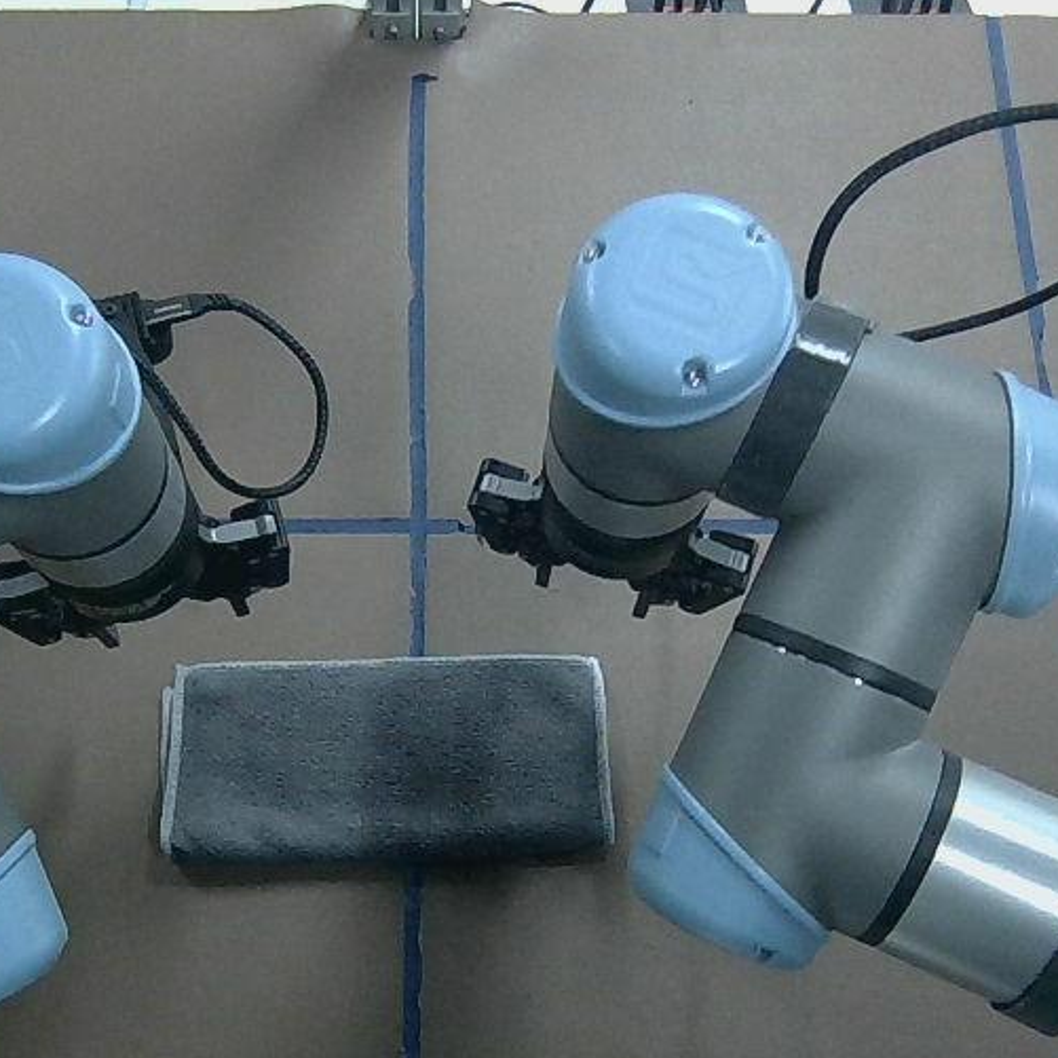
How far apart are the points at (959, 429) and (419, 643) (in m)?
0.426
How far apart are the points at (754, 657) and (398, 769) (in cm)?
35.3
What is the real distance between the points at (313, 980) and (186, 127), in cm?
58.7
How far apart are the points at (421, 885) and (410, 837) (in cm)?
2.8
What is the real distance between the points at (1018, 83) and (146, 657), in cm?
71.9
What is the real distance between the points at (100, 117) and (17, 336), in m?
0.615
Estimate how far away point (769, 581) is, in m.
0.514
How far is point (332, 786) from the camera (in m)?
0.829
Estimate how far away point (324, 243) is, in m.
0.974
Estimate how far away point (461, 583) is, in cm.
88.5
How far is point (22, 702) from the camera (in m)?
0.857
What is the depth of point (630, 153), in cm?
99.6
